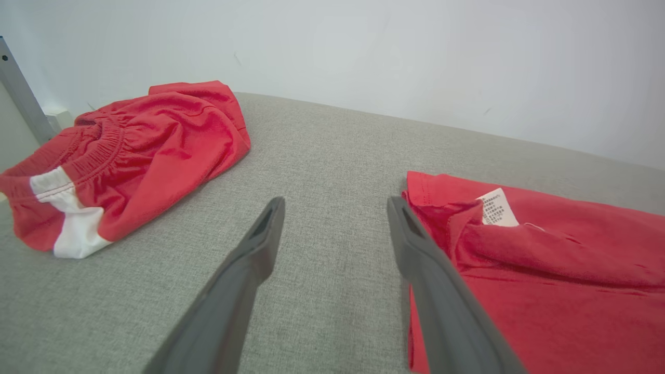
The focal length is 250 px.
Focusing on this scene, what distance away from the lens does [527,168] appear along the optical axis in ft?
1.050

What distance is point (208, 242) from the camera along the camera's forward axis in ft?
0.612

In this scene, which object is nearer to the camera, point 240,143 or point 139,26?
point 240,143

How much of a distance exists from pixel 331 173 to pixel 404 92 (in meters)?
0.418

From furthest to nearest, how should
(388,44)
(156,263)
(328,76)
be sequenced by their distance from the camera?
(328,76) → (388,44) → (156,263)

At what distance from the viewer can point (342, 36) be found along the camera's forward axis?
0.520 meters

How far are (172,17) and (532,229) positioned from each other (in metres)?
0.746

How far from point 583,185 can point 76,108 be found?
1.155 meters

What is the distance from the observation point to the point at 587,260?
179 millimetres

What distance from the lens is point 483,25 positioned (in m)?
0.476

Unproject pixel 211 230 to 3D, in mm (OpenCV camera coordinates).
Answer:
(-95, 25, 194)

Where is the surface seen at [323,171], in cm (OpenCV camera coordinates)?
(-1.0, -2.9, 25.9)

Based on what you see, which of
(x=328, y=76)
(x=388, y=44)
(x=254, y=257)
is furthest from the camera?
(x=328, y=76)

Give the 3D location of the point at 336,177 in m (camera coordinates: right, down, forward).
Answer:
(0.003, -0.022, 0.253)

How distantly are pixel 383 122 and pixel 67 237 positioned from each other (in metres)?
0.372

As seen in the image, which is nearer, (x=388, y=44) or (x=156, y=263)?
(x=156, y=263)

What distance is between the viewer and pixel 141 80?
2.028ft

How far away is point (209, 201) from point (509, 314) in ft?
0.796

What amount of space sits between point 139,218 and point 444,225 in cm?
22.6

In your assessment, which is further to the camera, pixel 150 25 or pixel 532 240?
pixel 150 25

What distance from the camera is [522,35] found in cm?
47.6

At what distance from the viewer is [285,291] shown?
0.551 feet

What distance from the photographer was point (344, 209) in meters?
0.221
